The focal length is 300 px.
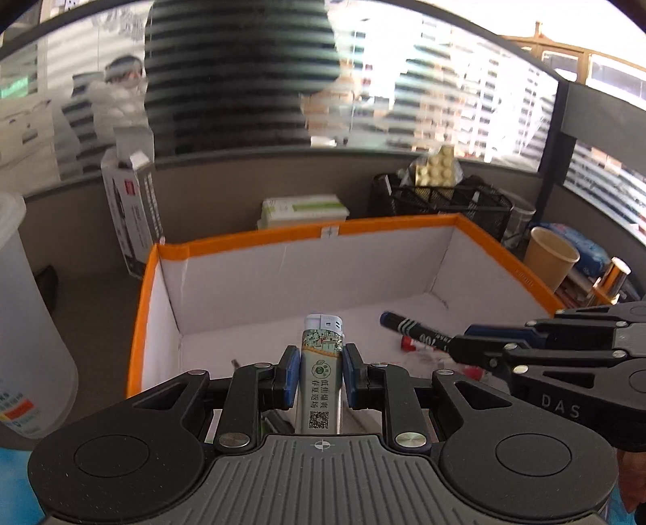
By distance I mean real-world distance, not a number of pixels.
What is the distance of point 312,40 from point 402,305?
0.317 m

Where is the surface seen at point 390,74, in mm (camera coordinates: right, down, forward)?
(82, -252, 304)

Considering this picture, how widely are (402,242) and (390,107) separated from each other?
0.627 ft

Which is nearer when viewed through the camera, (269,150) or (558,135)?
(269,150)

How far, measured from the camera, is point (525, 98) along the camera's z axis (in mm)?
360

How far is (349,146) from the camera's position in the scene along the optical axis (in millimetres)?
352

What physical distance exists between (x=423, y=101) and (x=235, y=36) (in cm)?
25.0

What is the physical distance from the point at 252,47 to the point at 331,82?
0.101m

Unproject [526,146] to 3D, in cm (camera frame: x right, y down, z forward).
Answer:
(37.2, -24.4, 42.3)

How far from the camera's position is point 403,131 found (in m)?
0.357

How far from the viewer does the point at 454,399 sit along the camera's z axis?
0.072 m

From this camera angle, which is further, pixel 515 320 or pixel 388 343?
pixel 388 343

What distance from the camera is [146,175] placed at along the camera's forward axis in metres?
0.239

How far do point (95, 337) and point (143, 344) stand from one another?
0.591 ft

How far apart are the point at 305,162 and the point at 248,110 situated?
0.094 metres

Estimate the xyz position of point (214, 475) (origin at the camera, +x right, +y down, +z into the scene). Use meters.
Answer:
(-0.022, 0.039, 0.047)

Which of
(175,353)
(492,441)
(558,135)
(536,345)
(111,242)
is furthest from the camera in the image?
(558,135)

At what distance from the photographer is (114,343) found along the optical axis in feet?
0.819

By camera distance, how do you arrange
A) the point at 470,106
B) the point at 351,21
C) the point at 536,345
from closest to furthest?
the point at 536,345 → the point at 351,21 → the point at 470,106

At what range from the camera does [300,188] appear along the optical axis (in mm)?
361

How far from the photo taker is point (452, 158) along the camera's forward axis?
385mm

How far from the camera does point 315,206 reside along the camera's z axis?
354 mm

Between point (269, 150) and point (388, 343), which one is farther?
point (269, 150)
